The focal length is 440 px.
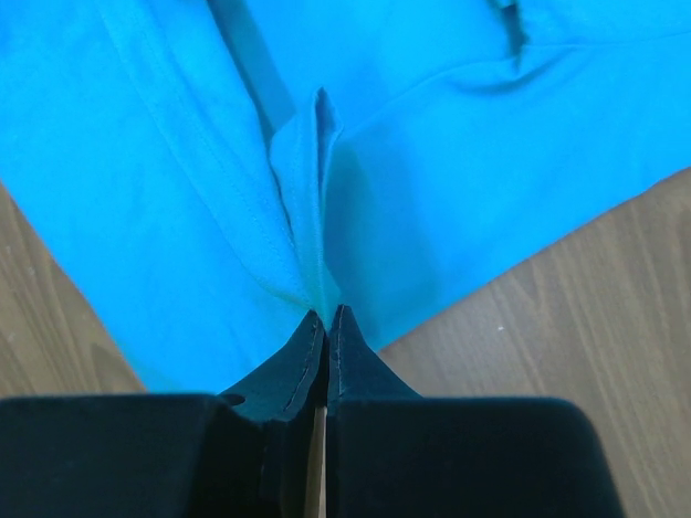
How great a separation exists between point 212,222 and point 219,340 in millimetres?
58

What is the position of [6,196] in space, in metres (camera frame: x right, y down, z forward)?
(-0.166, -0.031, 0.212)

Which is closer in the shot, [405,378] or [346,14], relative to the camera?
[346,14]

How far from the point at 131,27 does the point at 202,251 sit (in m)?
0.097

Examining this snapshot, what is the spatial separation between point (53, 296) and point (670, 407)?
0.304 meters

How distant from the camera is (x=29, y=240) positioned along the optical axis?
21.5 cm

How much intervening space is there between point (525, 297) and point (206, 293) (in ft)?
0.491

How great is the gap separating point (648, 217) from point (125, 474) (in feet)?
0.722

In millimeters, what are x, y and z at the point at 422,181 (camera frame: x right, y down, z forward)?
(33, -33, 189)

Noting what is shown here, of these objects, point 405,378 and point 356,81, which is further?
point 405,378

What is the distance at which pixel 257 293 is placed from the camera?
8.13 inches

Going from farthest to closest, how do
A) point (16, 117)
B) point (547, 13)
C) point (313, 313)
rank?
point (16, 117), point (547, 13), point (313, 313)

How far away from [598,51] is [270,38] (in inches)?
5.31

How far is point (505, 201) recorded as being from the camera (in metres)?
0.187

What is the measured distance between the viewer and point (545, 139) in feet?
0.597

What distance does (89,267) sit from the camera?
213 mm

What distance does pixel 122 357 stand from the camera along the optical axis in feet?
0.722

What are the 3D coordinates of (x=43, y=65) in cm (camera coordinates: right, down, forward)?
(-13.7, -8.8, 19.7)

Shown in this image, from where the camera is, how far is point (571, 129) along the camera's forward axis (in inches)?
7.11

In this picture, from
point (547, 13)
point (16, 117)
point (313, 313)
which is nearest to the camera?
point (313, 313)

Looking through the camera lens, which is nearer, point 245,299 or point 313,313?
point 313,313

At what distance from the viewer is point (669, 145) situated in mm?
179

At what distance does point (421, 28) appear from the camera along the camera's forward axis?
0.179 m
